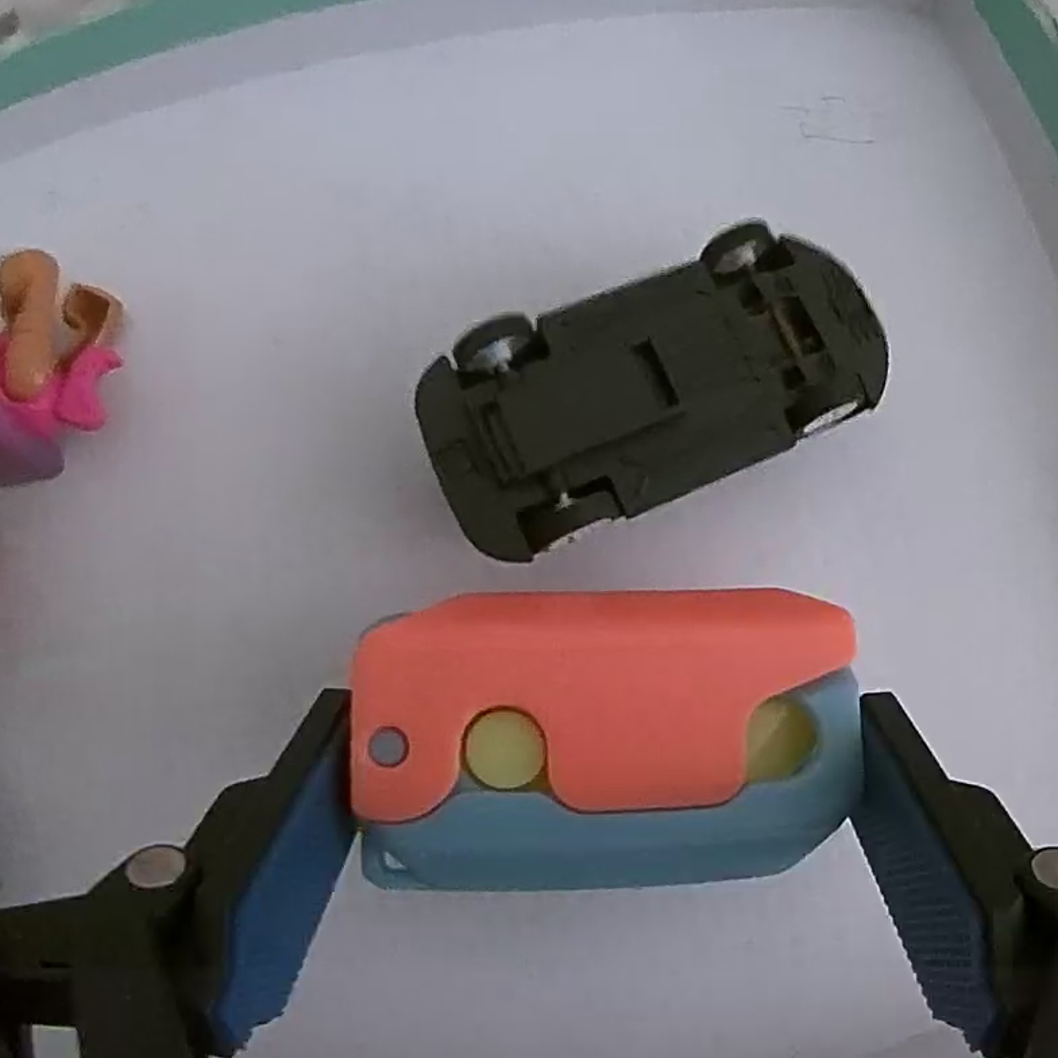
Input: Estimate the black toy car located at column 638, row 393's real width, not how big it looks in the image.
a: 1.2 centimeters
b: 1.9 centimeters
c: 0.7 centimeters
d: 3.3 centimeters
Output: d
Input: How far does the camera sit from the black toy car located at column 638, row 393?
a: 6.8 centimeters
b: 2.1 centimeters
c: 12.3 centimeters
d: 3.7 centimeters
Output: c
